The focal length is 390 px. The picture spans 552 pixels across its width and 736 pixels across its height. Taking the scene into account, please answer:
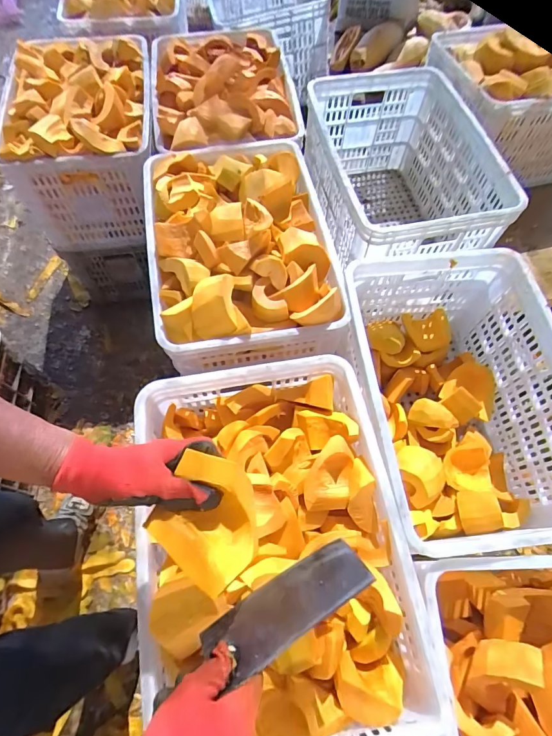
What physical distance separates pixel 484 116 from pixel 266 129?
504 mm

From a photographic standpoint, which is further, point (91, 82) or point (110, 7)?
point (110, 7)

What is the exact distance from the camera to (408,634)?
1.726 ft

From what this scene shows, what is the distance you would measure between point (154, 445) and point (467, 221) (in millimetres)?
702

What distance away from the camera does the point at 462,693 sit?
569mm

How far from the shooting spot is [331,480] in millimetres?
590

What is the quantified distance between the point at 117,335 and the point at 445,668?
1.178 meters

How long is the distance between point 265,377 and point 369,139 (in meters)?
0.832

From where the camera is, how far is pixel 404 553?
1.733 feet

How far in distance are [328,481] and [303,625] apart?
9.92 inches

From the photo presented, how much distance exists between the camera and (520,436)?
2.504ft

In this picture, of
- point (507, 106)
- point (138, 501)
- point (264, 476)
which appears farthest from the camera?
point (507, 106)

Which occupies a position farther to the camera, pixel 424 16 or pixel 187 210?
pixel 424 16

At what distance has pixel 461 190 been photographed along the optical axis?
3.064 ft

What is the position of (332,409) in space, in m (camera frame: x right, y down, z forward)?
(0.092, 0.068, 0.646)

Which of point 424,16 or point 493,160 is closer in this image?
point 493,160

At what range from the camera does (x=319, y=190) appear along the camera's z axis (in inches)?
38.37

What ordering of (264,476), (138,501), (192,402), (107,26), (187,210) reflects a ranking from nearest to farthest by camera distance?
(138,501) < (264,476) < (192,402) < (187,210) < (107,26)

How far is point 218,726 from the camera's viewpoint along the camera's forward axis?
0.952 feet

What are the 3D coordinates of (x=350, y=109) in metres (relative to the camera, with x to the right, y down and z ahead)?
(0.192, -0.664, 1.014)

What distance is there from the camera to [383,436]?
0.595 meters

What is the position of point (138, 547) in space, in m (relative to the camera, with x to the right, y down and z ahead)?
(-0.182, 0.239, 0.521)

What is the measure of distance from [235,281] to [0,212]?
130.3 centimetres
